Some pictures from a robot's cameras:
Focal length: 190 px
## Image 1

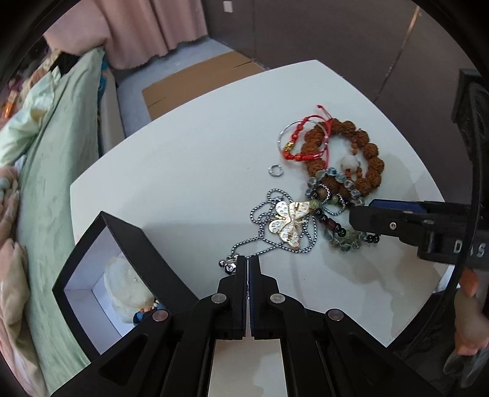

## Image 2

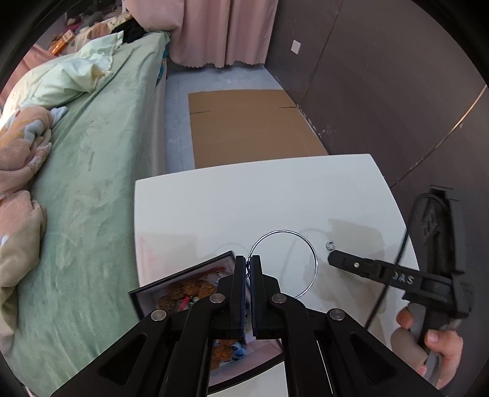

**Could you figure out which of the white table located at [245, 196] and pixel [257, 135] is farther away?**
Pixel [257, 135]

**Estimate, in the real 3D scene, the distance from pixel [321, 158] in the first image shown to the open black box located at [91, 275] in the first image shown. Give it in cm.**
About 24.4 cm

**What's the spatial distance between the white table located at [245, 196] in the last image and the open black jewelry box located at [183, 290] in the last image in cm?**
About 14.3 cm

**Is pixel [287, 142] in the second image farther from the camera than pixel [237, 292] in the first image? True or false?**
True

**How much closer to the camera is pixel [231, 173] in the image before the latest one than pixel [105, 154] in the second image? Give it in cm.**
8.1 cm

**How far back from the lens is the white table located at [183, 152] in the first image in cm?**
About 18.4 cm

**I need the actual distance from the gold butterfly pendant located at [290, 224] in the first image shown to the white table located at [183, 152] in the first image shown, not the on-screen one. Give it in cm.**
About 13.0 cm

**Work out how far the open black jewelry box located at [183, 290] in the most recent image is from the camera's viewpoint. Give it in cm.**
About 16.6 cm

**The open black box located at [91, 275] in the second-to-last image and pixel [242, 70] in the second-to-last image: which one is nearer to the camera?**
The open black box located at [91, 275] in the second-to-last image

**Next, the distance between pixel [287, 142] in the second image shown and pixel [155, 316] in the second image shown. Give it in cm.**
About 97.2 cm

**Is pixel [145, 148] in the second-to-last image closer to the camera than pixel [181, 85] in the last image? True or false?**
True

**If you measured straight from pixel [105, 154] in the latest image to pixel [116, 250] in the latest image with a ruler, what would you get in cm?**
About 18.4 cm

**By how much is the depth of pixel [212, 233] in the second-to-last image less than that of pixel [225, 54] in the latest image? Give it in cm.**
87.7 cm

